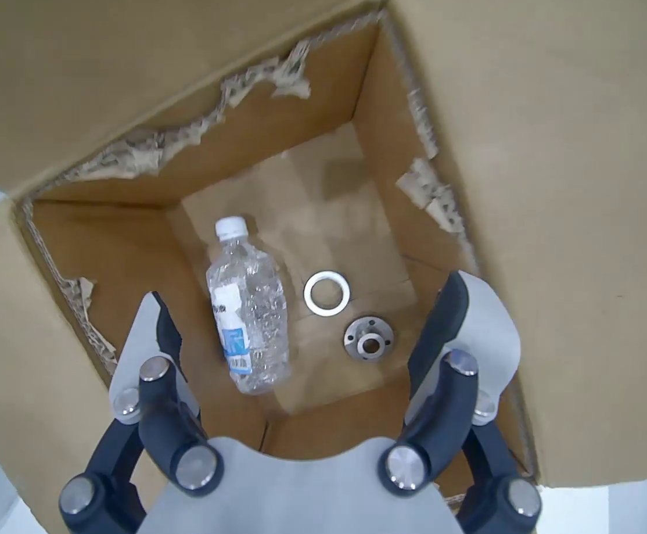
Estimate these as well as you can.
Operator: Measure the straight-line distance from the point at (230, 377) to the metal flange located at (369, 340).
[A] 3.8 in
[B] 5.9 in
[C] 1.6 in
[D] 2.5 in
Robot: B
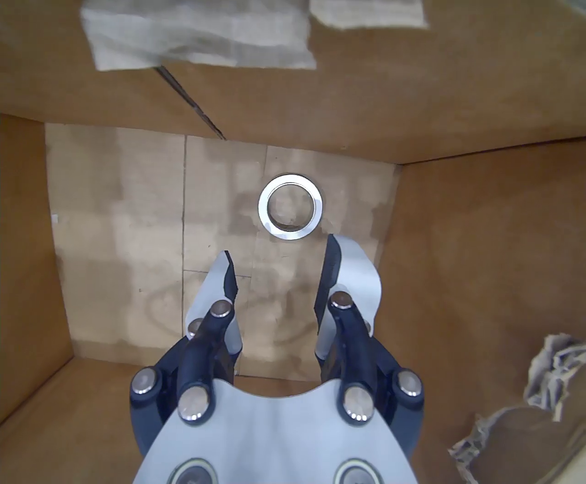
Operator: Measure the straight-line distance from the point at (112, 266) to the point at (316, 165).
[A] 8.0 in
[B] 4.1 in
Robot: A
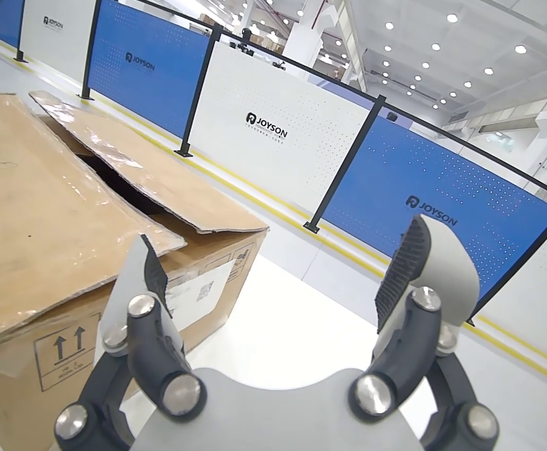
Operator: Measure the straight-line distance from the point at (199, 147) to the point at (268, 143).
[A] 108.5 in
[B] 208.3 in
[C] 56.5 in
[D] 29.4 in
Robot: D
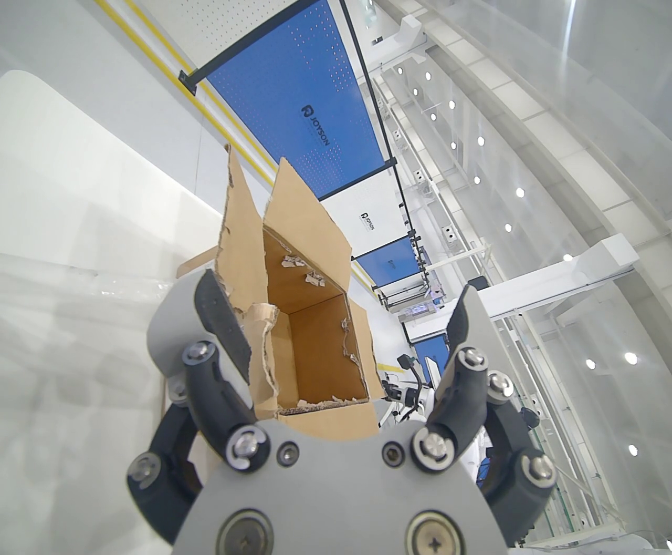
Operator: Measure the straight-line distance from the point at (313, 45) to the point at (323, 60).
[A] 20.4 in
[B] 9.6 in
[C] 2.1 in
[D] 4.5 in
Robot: D
